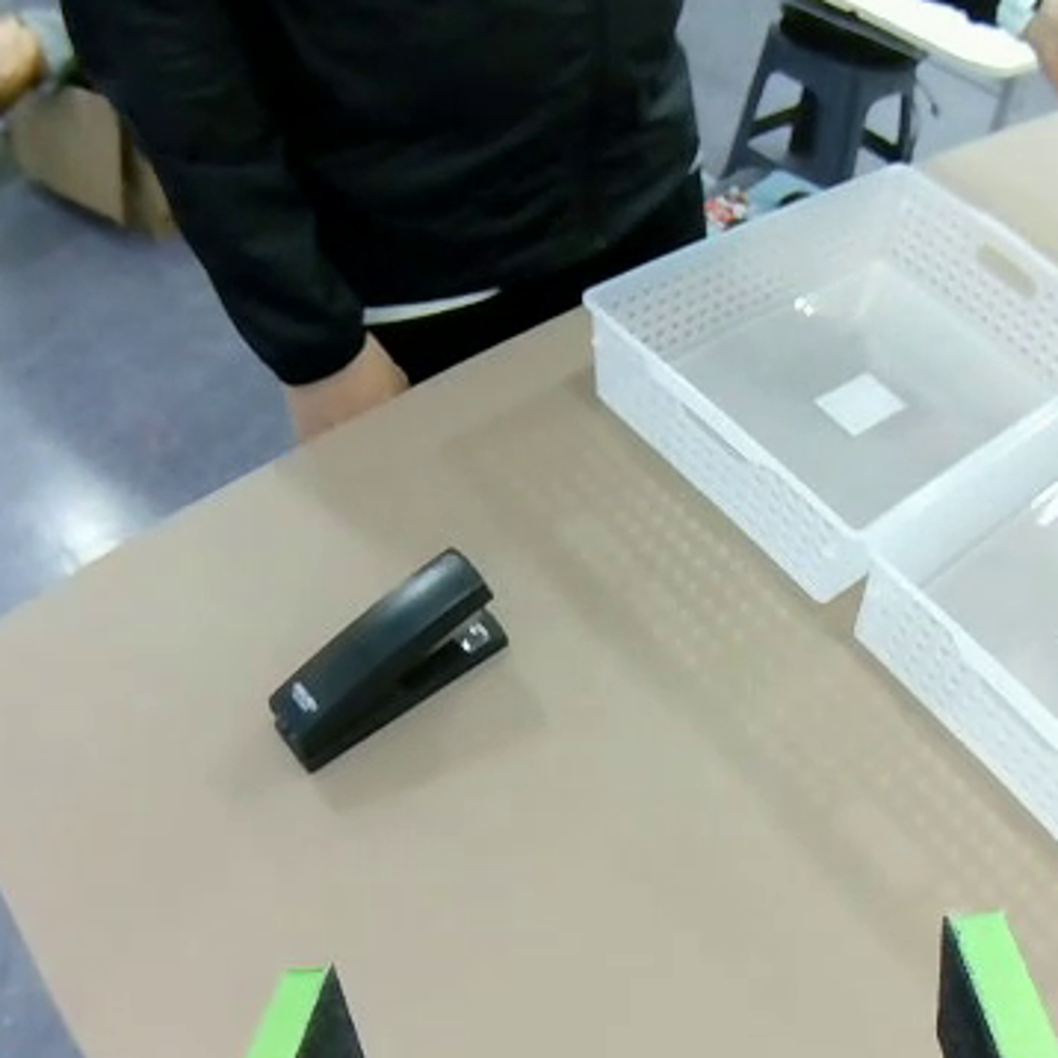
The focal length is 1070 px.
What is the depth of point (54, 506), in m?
1.725
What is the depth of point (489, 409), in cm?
62.2
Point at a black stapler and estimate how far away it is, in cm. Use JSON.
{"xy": [429, 630], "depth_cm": 48.0}
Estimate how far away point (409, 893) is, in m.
0.468
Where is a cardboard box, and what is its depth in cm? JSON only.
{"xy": [69, 143], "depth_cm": 199.8}
